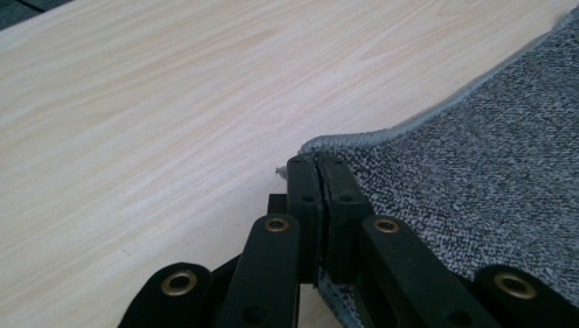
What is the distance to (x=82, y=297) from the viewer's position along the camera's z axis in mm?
156

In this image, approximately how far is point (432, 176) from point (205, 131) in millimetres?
141

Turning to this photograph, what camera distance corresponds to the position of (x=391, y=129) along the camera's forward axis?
7.27 inches

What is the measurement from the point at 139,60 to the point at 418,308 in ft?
0.752

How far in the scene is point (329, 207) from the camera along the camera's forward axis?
86 millimetres

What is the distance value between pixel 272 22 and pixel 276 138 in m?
0.097

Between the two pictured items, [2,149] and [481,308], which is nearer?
[481,308]

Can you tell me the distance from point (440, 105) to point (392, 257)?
0.525 ft

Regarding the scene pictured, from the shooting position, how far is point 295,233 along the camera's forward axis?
72 mm

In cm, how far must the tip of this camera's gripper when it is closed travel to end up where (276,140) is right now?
7.8

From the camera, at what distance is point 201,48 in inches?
8.43

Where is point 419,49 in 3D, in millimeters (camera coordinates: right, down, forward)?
(92, -81, 209)

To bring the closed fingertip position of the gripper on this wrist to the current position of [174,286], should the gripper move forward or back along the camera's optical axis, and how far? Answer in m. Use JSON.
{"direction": "back", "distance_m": 0.053}

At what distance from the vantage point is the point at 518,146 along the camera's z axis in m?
0.179

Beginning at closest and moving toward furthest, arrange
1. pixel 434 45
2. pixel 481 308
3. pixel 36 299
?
1. pixel 481 308
2. pixel 36 299
3. pixel 434 45

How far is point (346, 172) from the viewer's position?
102 mm

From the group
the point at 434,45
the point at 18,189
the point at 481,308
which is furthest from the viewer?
the point at 434,45

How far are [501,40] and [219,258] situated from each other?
0.794 ft

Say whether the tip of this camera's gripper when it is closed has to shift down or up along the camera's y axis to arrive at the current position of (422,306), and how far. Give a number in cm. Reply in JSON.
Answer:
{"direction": "down", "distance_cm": 1.7}

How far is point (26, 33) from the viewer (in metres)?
0.223

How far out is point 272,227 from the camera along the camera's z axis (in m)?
0.076

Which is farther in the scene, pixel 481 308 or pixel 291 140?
pixel 291 140

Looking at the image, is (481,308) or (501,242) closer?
(481,308)

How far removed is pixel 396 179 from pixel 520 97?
0.346 feet

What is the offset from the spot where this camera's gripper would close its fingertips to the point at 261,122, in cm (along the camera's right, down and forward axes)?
(-2.8, -3.4, 7.8)

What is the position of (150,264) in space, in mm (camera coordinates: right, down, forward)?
(-76, 55, 161)

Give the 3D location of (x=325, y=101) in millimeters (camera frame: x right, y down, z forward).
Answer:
(24, -41, 196)
